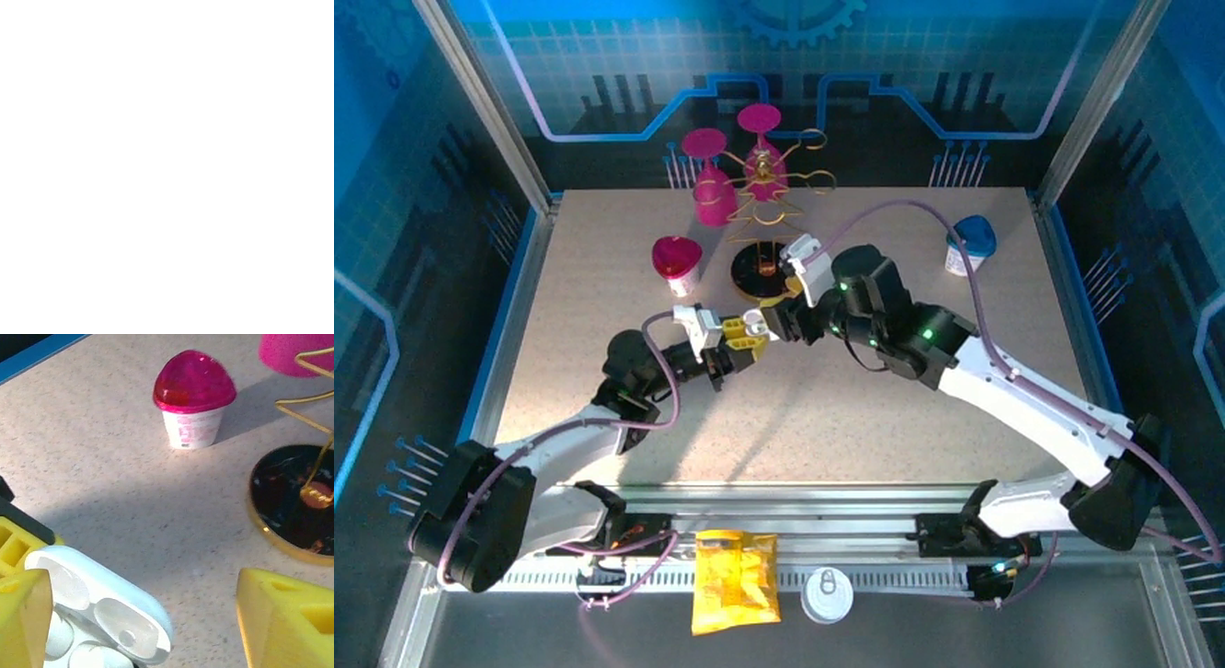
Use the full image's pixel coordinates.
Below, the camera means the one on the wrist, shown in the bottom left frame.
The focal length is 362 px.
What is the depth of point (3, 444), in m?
0.54
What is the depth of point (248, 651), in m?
0.09
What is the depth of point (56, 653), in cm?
11.8
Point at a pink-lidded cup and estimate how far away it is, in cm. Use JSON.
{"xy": [193, 404], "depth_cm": 41.6}
